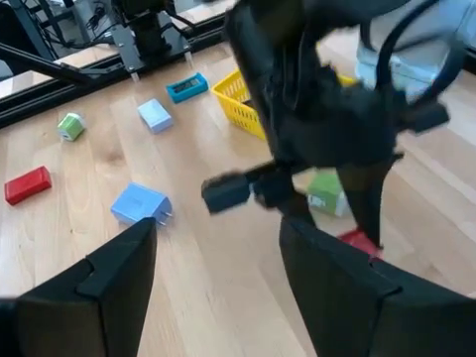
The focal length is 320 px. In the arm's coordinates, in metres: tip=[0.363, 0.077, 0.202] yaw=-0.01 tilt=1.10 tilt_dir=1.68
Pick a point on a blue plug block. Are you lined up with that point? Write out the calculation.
Blue plug block: at (141, 203)
Where the gripper would land if lowered straight down: below the image
Error right in the image: about -0.116 m
Error up in the image: about 0.166 m
Image right, in the arm's axes = (cos(yaw), sin(yaw)) = (cos(-0.01), sin(-0.01)) = (1.000, -0.010)
Image up, in the arm's axes = (-sin(yaw), cos(yaw)) = (0.010, 1.000)
Move = error right * image right + error up * image up = -0.116 * (1.000, -0.010) + 0.166 * (0.010, 1.000) = (-0.114, 0.167) m
Goal = tip + move = (0.363, 0.077) + (-0.114, 0.167) = (0.249, 0.244) m
Length of the move = sqrt((-0.114)^2 + 0.167^2) = 0.202 m
Lined up (within 0.02 m)? 0.202 >= 0.02, so no
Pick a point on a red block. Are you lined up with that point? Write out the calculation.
Red block: at (33, 182)
Where the gripper would land if lowered straight down: below the image
Error right in the image: about -0.288 m
Error up in the image: about 0.237 m
Image right, in the arm's axes = (cos(yaw), sin(yaw)) = (cos(-0.01), sin(-0.01)) = (1.000, -0.010)
Image up, in the arm's axes = (-sin(yaw), cos(yaw)) = (0.010, 1.000)
Move = error right * image right + error up * image up = -0.288 * (1.000, -0.010) + 0.237 * (0.010, 1.000) = (-0.286, 0.240) m
Goal = tip + move = (0.363, 0.077) + (-0.286, 0.240) = (0.077, 0.317) m
Length of the move = sqrt((-0.286)^2 + 0.240^2) = 0.373 m
Lined up (within 0.02 m)? 0.373 >= 0.02, so no
